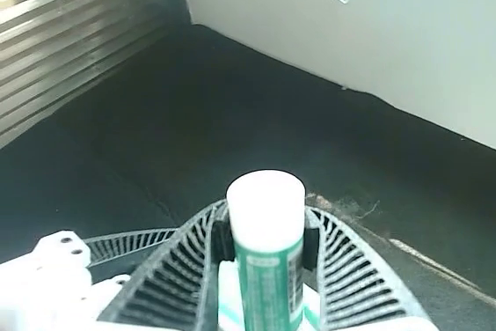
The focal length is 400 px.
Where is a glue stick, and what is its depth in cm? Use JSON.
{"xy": [265, 282], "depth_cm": 12.4}
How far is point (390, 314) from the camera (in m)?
0.087
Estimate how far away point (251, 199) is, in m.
0.120
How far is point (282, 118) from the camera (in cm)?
58.2
